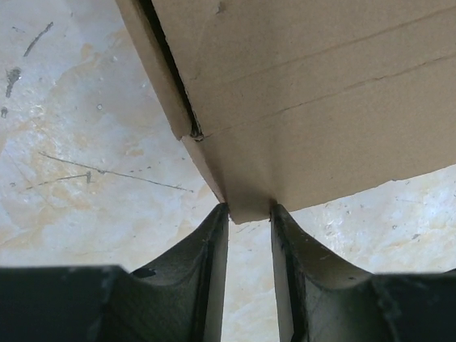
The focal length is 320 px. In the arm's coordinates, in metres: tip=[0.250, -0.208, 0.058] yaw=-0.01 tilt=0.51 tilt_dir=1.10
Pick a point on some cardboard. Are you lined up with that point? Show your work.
Cardboard: pixel (325, 88)
Spot straight below the gripper: (252, 210)
Offset right in the picture ≈ 0.023 m
Offset up in the picture ≈ 0.058 m
Picture right, in the arm's axes = (cos(yaw), sin(yaw)) = (cos(-0.01), sin(-0.01)) = (1.000, -0.010)
Picture up, in the arm's axes = (-sin(yaw), cos(yaw)) = (0.010, 1.000)
Move = offset right * picture right + offset up * picture up = 0.023 * (1.000, -0.010) + 0.058 * (0.010, 1.000) = (0.024, 0.058) m
New position = tip + move = (0.250, -0.208) + (0.024, 0.058) = (0.274, -0.150) m
Distance to move = sqrt(0.024^2 + 0.058^2) = 0.063 m
Lined up (within 0.02 m)? 0.063 >= 0.02, so no
